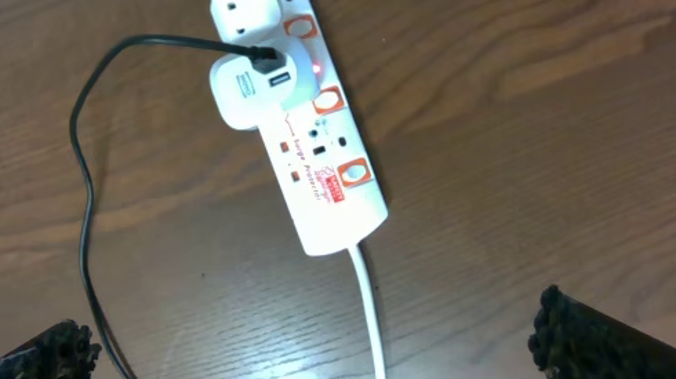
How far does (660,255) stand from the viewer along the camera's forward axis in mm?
335

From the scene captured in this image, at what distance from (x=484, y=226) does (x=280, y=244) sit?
152 mm

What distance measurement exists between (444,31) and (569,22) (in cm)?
8.5

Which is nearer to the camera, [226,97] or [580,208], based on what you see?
[226,97]

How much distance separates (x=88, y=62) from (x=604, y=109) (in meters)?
0.39

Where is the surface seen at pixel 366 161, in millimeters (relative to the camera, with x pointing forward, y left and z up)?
(320, -19, 20)

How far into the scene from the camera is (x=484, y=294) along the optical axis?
34.2cm

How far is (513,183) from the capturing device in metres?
0.34

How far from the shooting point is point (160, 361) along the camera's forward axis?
35.8 cm

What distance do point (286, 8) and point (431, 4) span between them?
0.11 metres

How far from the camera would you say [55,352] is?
80mm

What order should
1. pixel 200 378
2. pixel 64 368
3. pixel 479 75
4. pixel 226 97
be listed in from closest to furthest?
pixel 64 368, pixel 226 97, pixel 479 75, pixel 200 378

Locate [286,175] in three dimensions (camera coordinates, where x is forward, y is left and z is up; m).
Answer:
(0.316, 0.037, 0.010)

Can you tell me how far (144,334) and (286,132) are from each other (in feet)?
0.68

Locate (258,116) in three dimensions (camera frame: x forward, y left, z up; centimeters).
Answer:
(28.4, 5.2, 4.7)

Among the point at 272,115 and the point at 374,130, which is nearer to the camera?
the point at 272,115

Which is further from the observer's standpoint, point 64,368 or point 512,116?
point 512,116

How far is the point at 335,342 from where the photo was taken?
35.0cm

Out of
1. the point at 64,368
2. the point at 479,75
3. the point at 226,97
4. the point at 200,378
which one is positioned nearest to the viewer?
the point at 64,368

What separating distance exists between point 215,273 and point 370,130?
16.5 cm

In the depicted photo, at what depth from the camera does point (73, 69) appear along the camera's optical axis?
1.126 feet

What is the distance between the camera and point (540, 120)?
13.11 inches

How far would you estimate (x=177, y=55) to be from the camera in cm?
33.9
